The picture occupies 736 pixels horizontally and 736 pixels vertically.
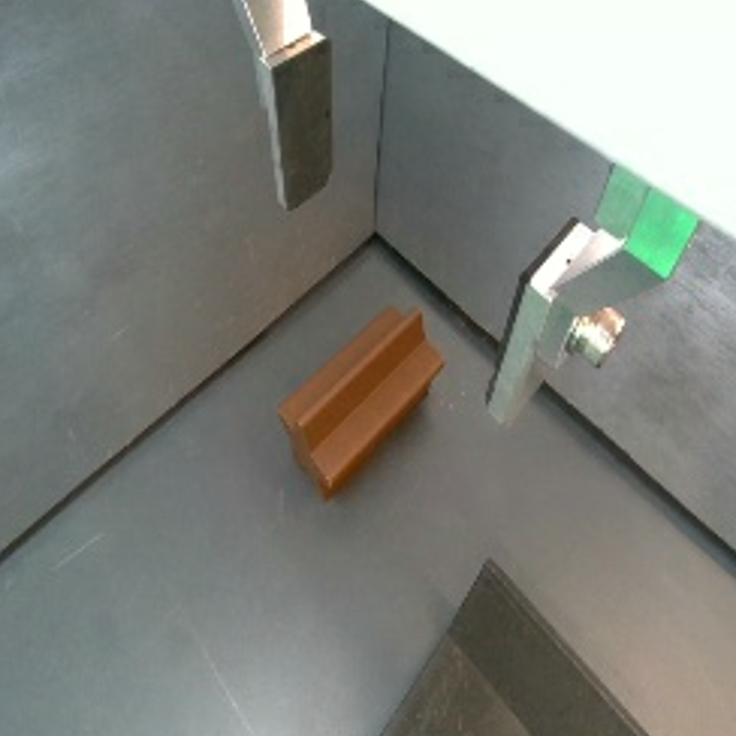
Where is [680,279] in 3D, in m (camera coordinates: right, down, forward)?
(0.197, -0.042, 0.297)

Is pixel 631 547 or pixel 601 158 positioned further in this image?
pixel 601 158

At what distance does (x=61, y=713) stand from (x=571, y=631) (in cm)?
27.9

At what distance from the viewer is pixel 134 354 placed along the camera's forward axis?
12.26 inches

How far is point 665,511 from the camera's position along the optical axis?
30.2cm

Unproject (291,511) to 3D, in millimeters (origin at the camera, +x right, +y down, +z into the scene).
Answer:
(-49, 68, 300)

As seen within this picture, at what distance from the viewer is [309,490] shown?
1.005ft

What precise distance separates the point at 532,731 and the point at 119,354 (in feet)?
0.964

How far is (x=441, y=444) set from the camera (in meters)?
0.323

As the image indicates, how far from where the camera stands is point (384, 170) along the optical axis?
40.5cm

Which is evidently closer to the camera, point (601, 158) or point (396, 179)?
point (601, 158)

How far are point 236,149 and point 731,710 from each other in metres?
0.396

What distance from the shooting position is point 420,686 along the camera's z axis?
0.247 meters

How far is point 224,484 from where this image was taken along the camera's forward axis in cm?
30.7

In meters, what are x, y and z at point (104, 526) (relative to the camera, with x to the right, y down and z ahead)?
(-0.166, 0.075, 0.293)

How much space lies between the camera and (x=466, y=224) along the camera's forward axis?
36.7 centimetres

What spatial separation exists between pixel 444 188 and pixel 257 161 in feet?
0.478

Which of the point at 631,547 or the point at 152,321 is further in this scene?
the point at 152,321

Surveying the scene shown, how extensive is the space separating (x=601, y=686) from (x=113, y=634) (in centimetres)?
25.8

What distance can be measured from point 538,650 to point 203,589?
0.613 ft

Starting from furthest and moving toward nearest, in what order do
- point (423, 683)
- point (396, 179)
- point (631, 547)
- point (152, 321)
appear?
point (396, 179)
point (152, 321)
point (631, 547)
point (423, 683)

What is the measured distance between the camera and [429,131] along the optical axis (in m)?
0.385

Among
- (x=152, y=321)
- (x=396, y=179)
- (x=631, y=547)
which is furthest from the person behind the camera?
(x=396, y=179)
